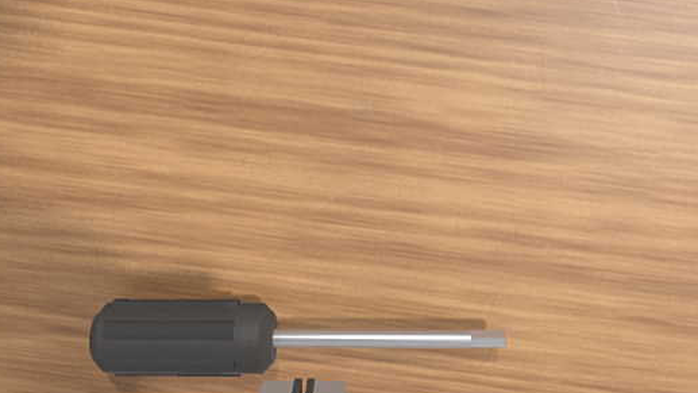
Judging by eye, the screwdriver seen at <232, 338> is 21.5 cm from the camera.
In camera coordinates, the surface at <573, 111> has a depth of 21.5 cm.
Seen from the camera, the surface at <308, 88> lies at a depth of 21.6 cm.
From the lens, the surface at <600, 335> is about 23.2 cm away.
